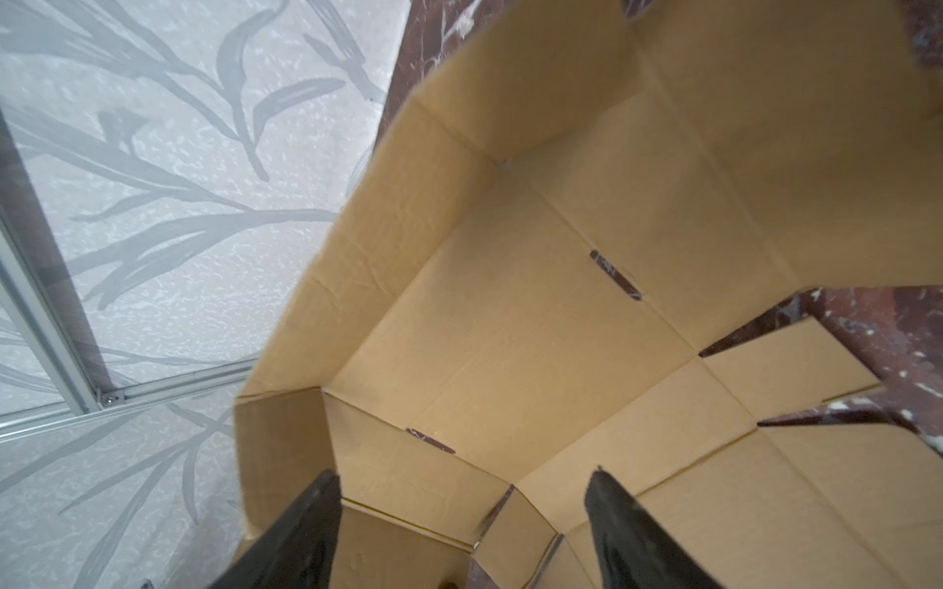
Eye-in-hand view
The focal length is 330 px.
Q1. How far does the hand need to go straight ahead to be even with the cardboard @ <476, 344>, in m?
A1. 0.092m

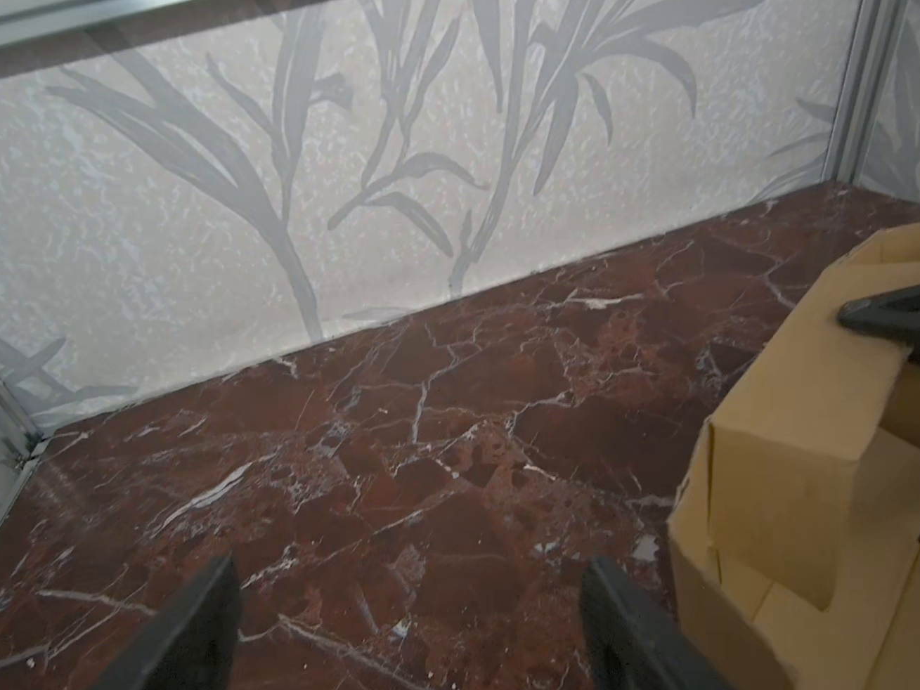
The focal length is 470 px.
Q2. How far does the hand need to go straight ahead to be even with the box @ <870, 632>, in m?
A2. 0.096m

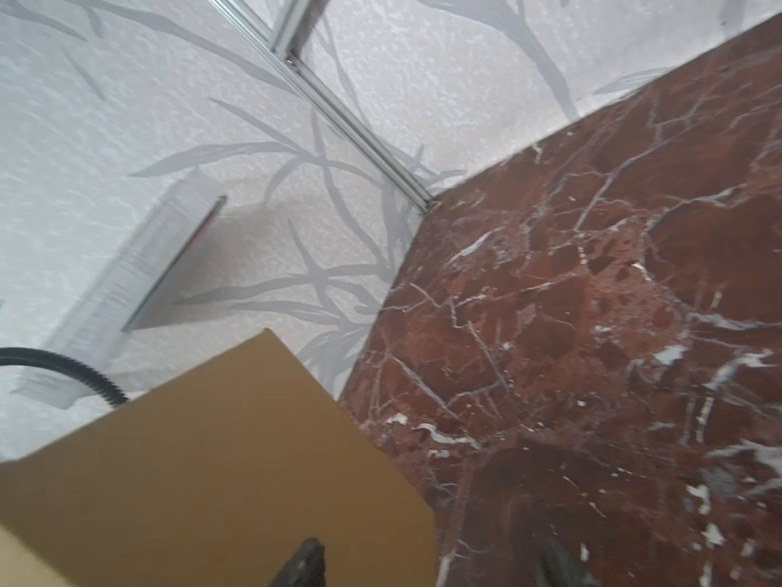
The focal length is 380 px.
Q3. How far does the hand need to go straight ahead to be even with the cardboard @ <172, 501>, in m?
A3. 0.017m

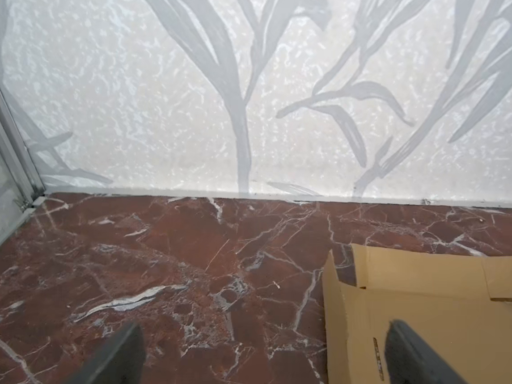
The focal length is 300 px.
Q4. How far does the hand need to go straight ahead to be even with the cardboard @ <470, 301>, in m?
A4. 0.191m

